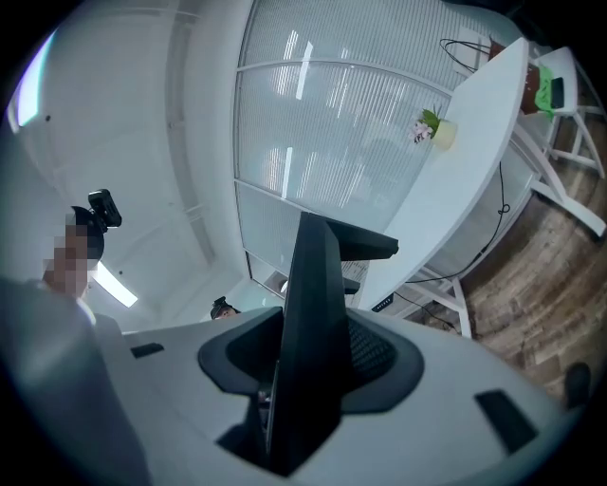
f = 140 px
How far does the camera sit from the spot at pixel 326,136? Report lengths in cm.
81.0 cm, roughly.

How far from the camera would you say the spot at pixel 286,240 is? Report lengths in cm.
It's 150.1 cm away.

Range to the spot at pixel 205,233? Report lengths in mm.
2497 mm.

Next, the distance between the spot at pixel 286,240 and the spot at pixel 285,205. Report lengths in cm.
About 40.0 cm.

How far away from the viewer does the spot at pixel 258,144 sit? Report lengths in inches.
About 42.0 in from the camera.

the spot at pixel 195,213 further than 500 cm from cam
nope

